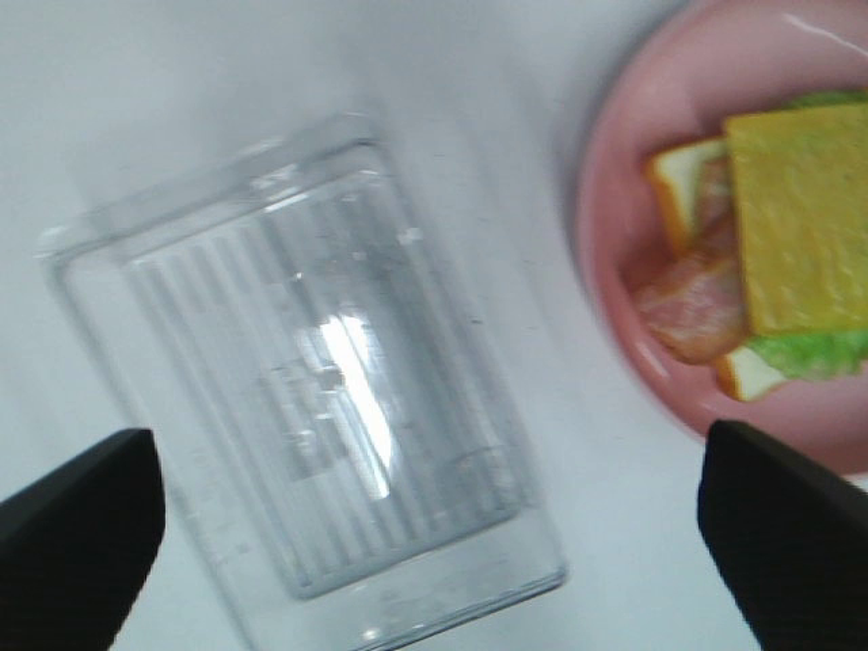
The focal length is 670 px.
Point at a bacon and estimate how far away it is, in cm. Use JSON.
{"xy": [692, 305], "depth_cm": 27.4}
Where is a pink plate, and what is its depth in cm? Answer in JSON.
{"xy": [727, 57], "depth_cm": 28.8}
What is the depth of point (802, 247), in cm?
26.5
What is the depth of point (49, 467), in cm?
30.1
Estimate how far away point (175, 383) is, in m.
0.299
